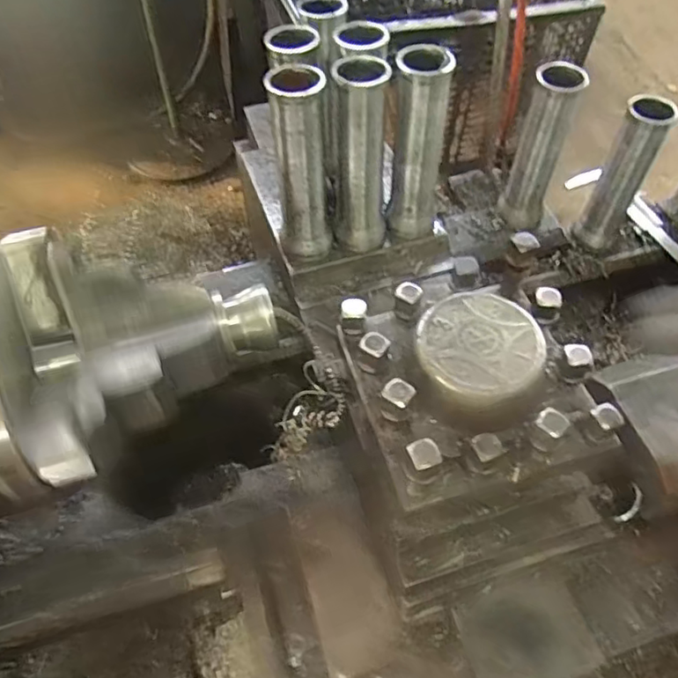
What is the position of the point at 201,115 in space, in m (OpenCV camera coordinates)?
(-0.505, -0.819, 2.200)

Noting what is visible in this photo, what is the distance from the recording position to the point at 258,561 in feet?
1.71

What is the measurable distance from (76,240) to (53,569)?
38.96 inches

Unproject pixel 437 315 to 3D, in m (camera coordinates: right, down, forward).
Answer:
(0.065, -0.015, 0.396)

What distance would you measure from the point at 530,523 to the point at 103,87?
7.448 ft

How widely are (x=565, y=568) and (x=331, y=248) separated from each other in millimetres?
380

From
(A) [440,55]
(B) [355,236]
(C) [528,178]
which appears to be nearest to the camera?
(A) [440,55]

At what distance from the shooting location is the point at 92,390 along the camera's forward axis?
427mm

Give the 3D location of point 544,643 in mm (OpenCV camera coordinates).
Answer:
(160, 236, 465)

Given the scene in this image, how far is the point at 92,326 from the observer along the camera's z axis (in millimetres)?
456

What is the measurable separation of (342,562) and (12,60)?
2234mm

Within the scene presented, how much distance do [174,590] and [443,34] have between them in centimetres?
147.6

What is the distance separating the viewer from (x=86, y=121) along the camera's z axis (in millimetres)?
2238

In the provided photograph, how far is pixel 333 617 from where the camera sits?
0.49m

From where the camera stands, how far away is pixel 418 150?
588 millimetres

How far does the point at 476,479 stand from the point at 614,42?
8.301ft

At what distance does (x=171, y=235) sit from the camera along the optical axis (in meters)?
1.37

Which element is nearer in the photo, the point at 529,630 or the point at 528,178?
the point at 529,630

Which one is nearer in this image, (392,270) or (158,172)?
(392,270)

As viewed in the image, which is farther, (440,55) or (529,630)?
(440,55)

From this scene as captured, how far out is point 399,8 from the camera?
1.99 m

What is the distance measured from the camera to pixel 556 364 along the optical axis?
41.0 centimetres

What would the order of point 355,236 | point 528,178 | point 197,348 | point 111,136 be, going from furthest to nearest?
point 111,136, point 528,178, point 355,236, point 197,348
